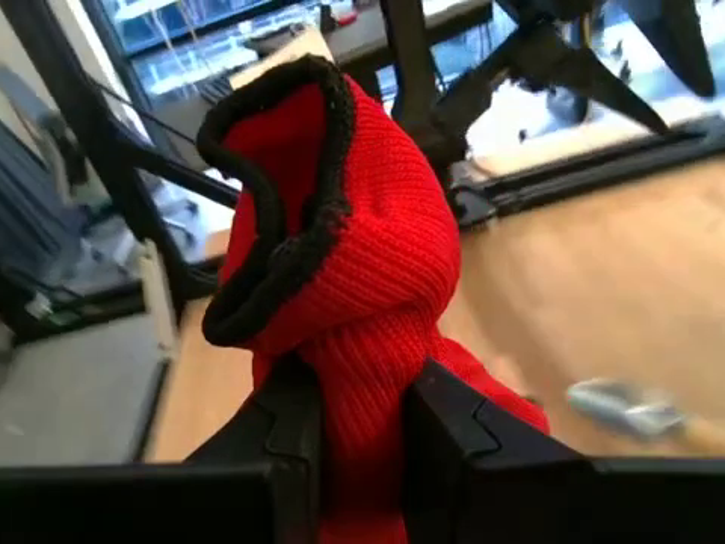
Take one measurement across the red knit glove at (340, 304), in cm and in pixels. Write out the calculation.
Physical size ~ 4.3 cm
Edges: (253, 353), (459, 239)
Size in pixels = sqrt((459 - 253)**2 + (353 - 239)**2) = 235 px
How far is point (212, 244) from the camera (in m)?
0.784
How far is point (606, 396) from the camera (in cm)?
38.5
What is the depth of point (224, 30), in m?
3.203
